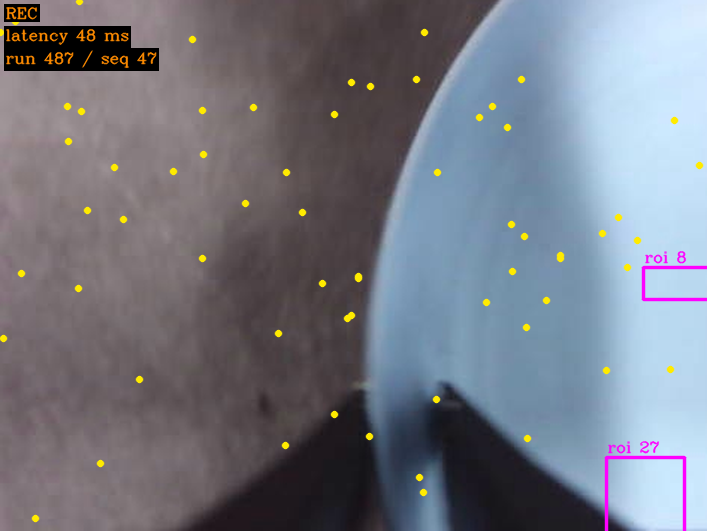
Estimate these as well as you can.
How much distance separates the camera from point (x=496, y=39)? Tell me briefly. The depth of point (x=496, y=39) is 136 mm.
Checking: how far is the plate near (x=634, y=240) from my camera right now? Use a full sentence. Judging by eye, the plate near (x=634, y=240) is 145 mm from the camera.
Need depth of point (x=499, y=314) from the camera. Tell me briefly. The camera sees point (x=499, y=314) at a depth of 145 mm.
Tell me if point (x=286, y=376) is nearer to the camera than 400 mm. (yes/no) Yes
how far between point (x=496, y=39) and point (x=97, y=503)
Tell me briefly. From point (x=496, y=39) to point (x=97, y=503) it is 132 mm.
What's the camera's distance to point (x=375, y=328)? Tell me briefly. The camera depth at point (x=375, y=328) is 134 mm.
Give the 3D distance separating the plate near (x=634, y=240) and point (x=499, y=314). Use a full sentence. The distance from the plate near (x=634, y=240) to point (x=499, y=314) is 34 mm.
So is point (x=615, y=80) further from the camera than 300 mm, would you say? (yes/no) No
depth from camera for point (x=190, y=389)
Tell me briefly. The distance between the lens and point (x=190, y=389) is 156 mm.
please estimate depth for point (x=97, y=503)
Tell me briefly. The distance from the camera to point (x=97, y=503) is 156 mm.
